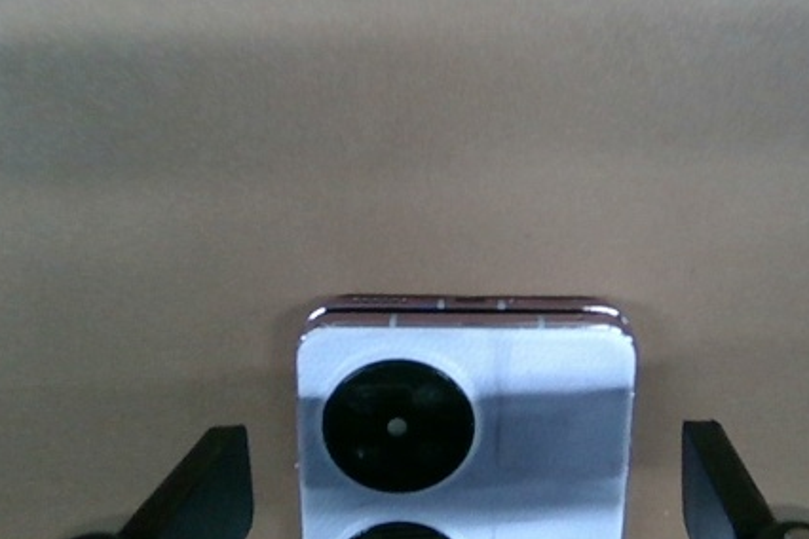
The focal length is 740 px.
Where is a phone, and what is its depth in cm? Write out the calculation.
Pixel: (466, 422)
Endpoints: (301, 458), (627, 458)
Apparent span = 627 − 301 = 326 px
True span ≈ 6.9 cm
Depth = focal length × true span / apparent span = 740 × 6.9 / 326 = 15.7 cm
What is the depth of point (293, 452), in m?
0.170
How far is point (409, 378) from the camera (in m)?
0.150
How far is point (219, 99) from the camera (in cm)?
15.1
